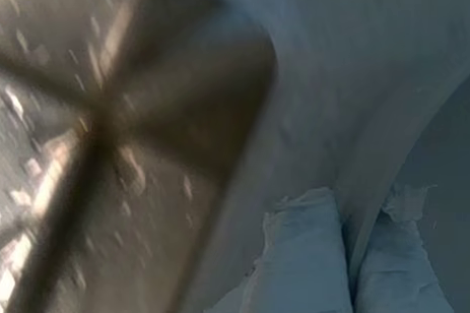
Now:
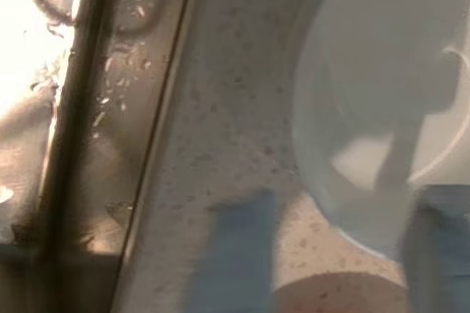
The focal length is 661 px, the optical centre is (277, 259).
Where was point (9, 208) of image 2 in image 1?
out of view
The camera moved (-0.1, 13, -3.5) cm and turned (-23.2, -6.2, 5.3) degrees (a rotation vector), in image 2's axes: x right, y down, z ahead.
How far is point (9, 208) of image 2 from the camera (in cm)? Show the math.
Same point in image 1: out of view, so can't triangulate
Estimated depth ≈ 44.7 cm
